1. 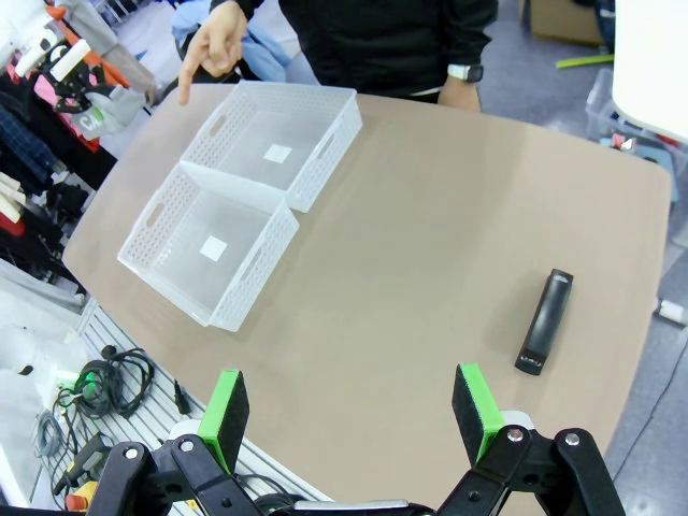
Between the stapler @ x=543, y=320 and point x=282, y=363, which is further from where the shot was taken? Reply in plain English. Of point x=282, y=363 and the stapler @ x=543, y=320, the one with the larger depth is point x=282, y=363.
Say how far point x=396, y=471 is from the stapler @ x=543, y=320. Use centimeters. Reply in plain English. A straight line from point x=396, y=471 to the stapler @ x=543, y=320 would be 23.8 cm long.
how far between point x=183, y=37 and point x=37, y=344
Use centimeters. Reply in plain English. The direct distance between point x=183, y=37 and point x=37, y=344 works out to 202.7 cm.
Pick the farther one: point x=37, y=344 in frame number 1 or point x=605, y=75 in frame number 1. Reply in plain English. Of point x=37, y=344 in frame number 1 and point x=605, y=75 in frame number 1, the more remote from the camera is point x=605, y=75 in frame number 1.
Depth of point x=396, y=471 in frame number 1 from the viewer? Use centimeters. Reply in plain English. The range from the camera to point x=396, y=471 in frame number 1 is 41.0 cm.
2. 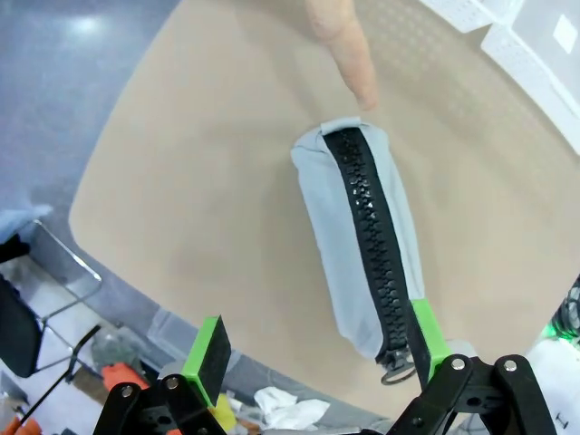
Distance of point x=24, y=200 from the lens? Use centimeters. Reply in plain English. From the viewpoint of this photo, point x=24, y=200 is 125.1 cm away.
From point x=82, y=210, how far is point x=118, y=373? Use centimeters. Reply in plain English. Measured point to point, point x=82, y=210 and point x=118, y=373 are 123.9 cm apart.
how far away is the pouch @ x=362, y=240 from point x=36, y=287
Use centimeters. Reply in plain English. Straight-line distance, point x=36, y=287 to the pouch @ x=362, y=240: 177.4 cm.
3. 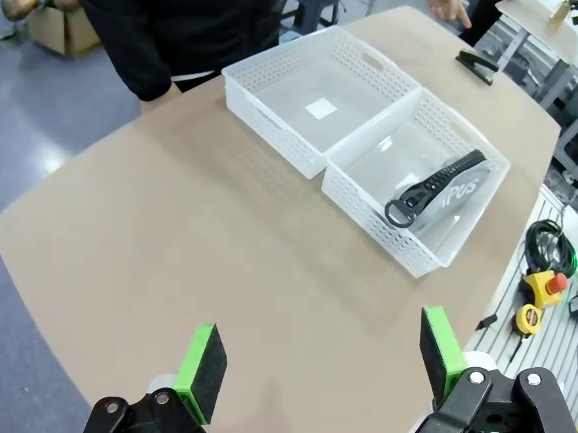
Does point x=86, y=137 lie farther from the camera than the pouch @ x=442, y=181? yes
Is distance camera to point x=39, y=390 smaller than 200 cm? yes
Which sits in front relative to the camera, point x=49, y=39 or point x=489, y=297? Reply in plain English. Of the two, point x=49, y=39 and point x=489, y=297, the one nearest the camera is point x=489, y=297.
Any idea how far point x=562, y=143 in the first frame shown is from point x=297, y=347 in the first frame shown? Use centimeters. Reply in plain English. Straight-line distance, point x=562, y=143 in the first frame shown to point x=297, y=347 in the first frame shown: 49.0 cm.
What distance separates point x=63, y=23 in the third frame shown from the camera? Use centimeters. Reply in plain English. In camera coordinates, point x=63, y=23 in the third frame shown has a depth of 160.9 cm.
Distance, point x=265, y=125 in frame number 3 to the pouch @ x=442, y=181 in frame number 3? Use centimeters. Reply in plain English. distance from point x=265, y=125 in frame number 3 to the pouch @ x=442, y=181 in frame number 3 is roughly 26.9 cm
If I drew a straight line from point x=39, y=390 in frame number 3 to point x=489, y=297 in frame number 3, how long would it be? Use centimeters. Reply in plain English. The real-world distance between point x=39, y=390 in frame number 3 and point x=489, y=297 in frame number 3 is approximately 143.3 cm.
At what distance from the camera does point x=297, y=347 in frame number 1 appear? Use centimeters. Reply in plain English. The distance between the camera and point x=297, y=347 in frame number 1 comes out to 52.1 cm.
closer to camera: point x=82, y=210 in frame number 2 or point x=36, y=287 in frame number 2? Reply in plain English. Of point x=82, y=210 in frame number 2 and point x=36, y=287 in frame number 2, the shallower in depth is point x=82, y=210 in frame number 2.
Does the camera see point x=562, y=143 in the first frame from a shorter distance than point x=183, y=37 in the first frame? yes
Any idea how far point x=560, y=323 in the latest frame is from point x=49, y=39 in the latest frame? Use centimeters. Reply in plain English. From point x=560, y=323 in the latest frame to point x=49, y=39 in the latest frame it is 281.7 cm.
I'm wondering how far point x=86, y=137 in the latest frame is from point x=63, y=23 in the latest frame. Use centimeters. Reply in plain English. Point x=63, y=23 in the latest frame and point x=86, y=137 in the latest frame are 79.2 cm apart.
